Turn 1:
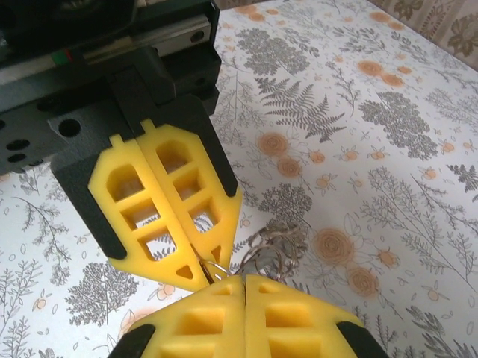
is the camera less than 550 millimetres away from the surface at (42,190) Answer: Yes.
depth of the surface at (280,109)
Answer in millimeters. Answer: 413 millimetres.
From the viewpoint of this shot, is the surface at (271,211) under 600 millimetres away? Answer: Yes.
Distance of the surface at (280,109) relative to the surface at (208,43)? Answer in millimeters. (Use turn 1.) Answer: 297 millimetres.
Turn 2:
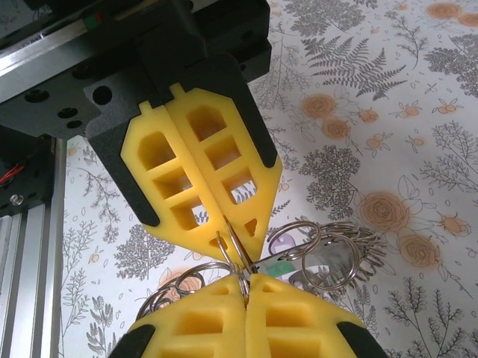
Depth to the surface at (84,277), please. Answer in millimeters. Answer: 282 millimetres.
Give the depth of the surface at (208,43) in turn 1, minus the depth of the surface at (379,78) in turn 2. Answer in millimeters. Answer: -222 millimetres.
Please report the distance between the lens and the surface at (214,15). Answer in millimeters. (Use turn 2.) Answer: 112 millimetres.
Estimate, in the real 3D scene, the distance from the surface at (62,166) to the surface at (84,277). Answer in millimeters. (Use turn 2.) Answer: 168 millimetres.
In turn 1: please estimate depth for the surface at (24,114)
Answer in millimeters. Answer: 90 millimetres.
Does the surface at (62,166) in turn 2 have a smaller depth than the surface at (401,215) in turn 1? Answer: No.
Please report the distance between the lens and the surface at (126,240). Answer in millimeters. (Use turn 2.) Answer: 295 millimetres.
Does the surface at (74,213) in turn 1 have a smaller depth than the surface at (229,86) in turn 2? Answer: No.
